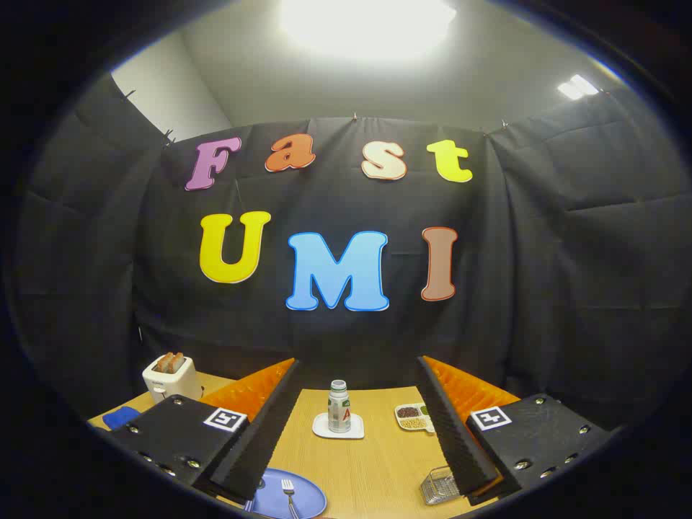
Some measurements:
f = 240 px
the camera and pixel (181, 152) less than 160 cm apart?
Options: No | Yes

Yes

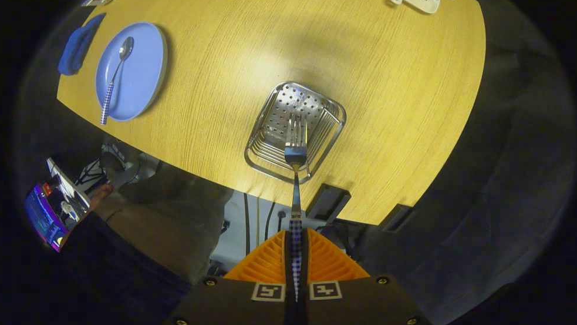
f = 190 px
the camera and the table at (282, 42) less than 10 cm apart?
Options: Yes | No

No

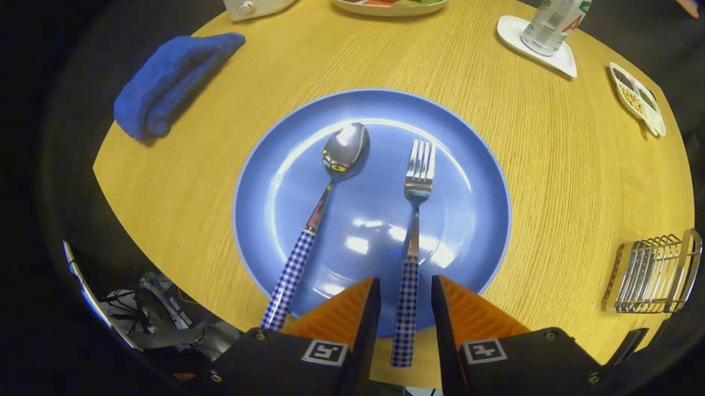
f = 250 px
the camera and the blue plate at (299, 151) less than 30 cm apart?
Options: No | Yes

Yes

